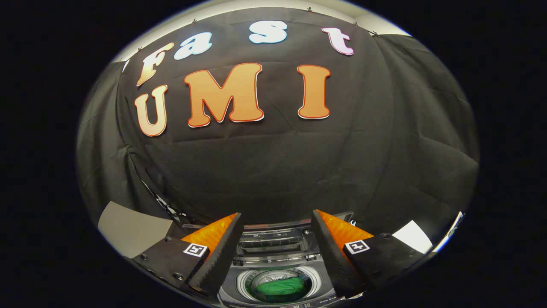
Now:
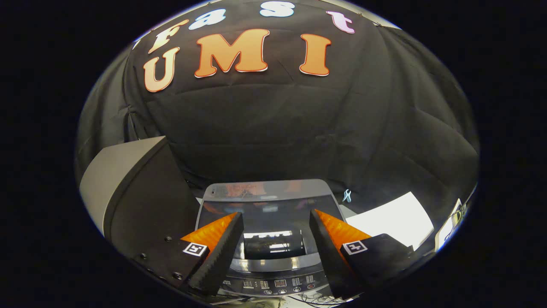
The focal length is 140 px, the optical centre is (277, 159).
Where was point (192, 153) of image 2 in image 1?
[197, 199]
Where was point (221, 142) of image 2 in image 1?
[224, 191]
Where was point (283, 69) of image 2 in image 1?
[280, 116]
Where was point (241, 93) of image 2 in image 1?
[239, 145]
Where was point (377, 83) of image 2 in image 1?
[378, 115]
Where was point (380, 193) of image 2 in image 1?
[384, 221]
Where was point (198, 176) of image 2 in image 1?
[204, 215]
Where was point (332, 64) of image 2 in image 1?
[332, 101]
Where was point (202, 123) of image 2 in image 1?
[204, 174]
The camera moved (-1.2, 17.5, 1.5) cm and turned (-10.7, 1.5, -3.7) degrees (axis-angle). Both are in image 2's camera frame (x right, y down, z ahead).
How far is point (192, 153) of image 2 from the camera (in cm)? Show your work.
In image 1: (197, 199)
Lens distortion: too large to triangulate
Estimated depth ≈ 85.5 cm
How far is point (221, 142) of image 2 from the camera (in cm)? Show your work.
In image 1: (224, 191)
Lens distortion: too large to triangulate
Estimated depth ≈ 81.2 cm
